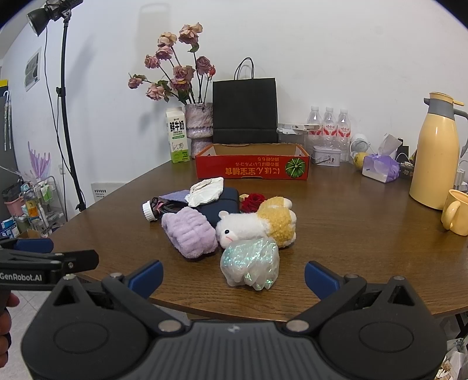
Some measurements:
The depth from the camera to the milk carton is 79.1cm.
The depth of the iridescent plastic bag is 22.0cm.
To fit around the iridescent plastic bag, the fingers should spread 6.4cm.
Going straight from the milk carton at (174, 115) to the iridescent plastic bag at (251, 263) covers 76.6cm.
